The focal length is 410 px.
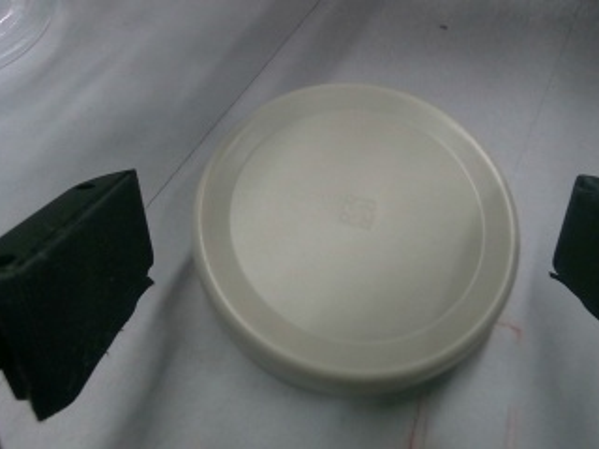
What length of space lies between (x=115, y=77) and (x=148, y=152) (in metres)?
0.03

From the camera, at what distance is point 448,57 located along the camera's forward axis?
0.15 metres

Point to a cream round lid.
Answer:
(356,232)

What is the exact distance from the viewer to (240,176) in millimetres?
108

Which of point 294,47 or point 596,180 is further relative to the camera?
point 294,47

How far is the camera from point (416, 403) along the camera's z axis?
10.0cm

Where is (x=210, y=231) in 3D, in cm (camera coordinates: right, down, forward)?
(-2.2, 0.2, 10.1)

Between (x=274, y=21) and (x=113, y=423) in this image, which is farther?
(x=274, y=21)

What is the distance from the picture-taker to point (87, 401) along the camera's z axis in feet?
0.33

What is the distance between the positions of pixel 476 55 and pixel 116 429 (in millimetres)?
168

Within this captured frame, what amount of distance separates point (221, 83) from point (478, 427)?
0.13 metres

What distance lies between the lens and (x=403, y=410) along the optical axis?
0.10m

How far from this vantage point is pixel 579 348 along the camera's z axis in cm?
10.7

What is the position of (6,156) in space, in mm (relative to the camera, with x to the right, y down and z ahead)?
(-89, -21, 129)

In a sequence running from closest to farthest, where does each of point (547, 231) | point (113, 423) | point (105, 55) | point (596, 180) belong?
1. point (596, 180)
2. point (113, 423)
3. point (547, 231)
4. point (105, 55)

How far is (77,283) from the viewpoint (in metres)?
0.07

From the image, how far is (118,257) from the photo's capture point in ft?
0.25

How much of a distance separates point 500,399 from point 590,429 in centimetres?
2.4
